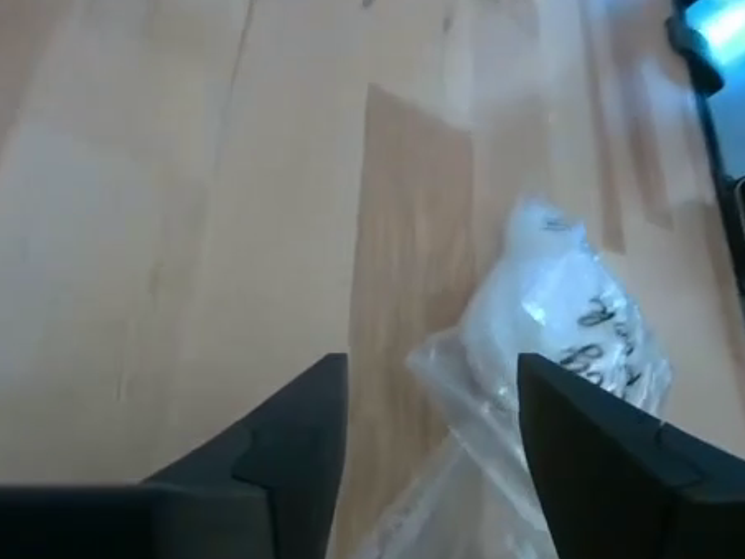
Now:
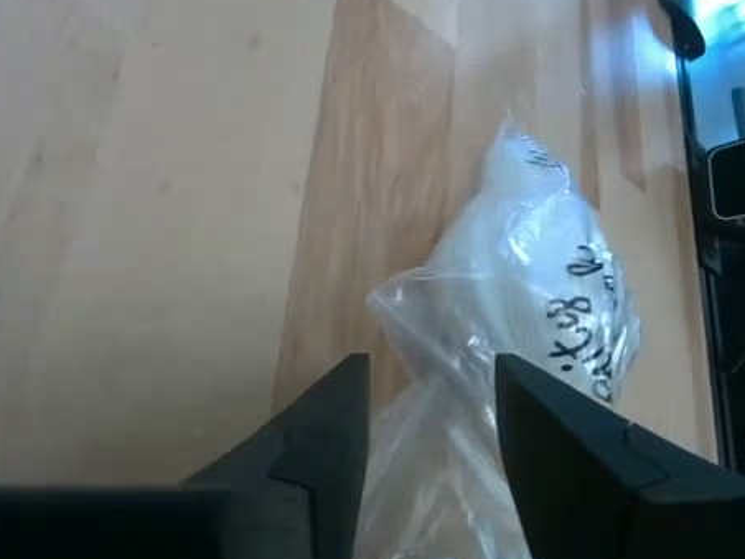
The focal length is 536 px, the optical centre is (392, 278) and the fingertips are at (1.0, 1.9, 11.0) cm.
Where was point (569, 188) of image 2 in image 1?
[581, 246]
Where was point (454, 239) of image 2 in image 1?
[478, 303]
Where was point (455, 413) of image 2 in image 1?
[489, 453]
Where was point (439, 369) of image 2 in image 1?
[471, 416]
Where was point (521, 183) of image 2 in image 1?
[536, 249]
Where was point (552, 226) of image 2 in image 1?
[565, 284]
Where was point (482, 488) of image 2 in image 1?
[519, 518]
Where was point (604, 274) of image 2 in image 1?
[615, 322]
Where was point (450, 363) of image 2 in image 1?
[480, 410]
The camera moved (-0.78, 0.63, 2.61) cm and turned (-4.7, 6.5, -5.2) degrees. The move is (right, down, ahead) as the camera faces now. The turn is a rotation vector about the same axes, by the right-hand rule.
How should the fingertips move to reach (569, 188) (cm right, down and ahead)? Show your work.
Same point in image 1: (581, 246)
Lens distortion: small
Corrected for the turn = (581, 246) rotated by (4.7, -6.5, 5.2) degrees = (520, 218)
Shift in x = 520 − 569 = -49 px
Pixels from centre = 520 − 392 = 128 px
Depth = (focal length × move right − pixels from centre × move ahead) ÷ shift = (536 × (-0.78) − 128 × 2.61) ÷ (-49) = (-418.08 − 334.08) ÷ (-49) = -752.16 ÷ (-49) = 15.4 cm
Right of the camera = (x − centre x) × depth ÷ focal length = (569 − 392) × 15.4 ÷ 536 = 5.1 cm
Down from the camera = (y − centre y) × depth ÷ focal length = (188 − 278) × 15.4 ÷ 536 = -2.6 cm
Offset = (right, down, depth) − fingertips = (5.1, -2.6, 15.4) − (1.0, 1.9, 11.0) = (4.1, -4.5, 4.4) cm
Between the fingers? no
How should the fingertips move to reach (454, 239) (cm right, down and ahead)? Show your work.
Same point in image 1: (478, 303)
Lens distortion: small
Corrected for the turn = (478, 303) rotated by (4.7, -6.5, 5.2) degrees = (416, 264)
Shift in x = 416 − 454 = -38 px
Pixels from centre = 416 − 392 = 24 px
Depth = (focal length × move right − pixels from centre × move ahead) ÷ shift = (536 × (-0.78) − 24 × 2.61) ÷ (-38) = (-418.08 − 62.64) ÷ (-38) = -480.72 ÷ (-38) = 12.7 cm
Right of the camera = (x − centre x) × depth ÷ focal length = (454 − 392) × 12.7 ÷ 536 = 1.5 cm
Down from the camera = (y − centre y) × depth ÷ focal length = (239 − 278) × 12.7 ÷ 536 = -0.9 cm
Offset = (right, down, depth) − fingertips = (1.5, -0.9, 12.7) − (1.0, 1.9, 11.0) = (0.5, -2.8, 1.7) cm
Between the fingers? no
